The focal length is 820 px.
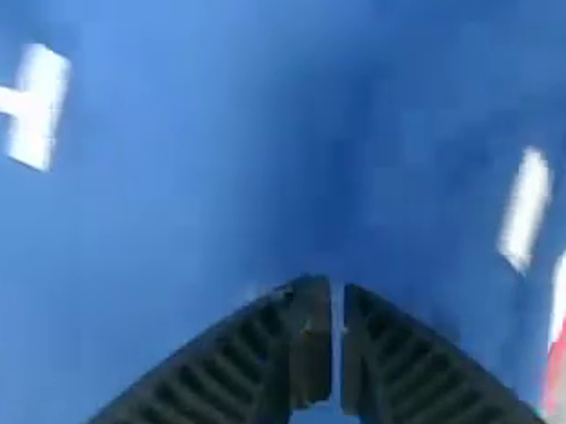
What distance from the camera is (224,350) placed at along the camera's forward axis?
0.115m

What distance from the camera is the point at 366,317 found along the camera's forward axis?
125 mm

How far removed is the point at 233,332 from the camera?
12.0 centimetres

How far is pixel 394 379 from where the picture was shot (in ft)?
0.360

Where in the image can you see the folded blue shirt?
(248, 4)
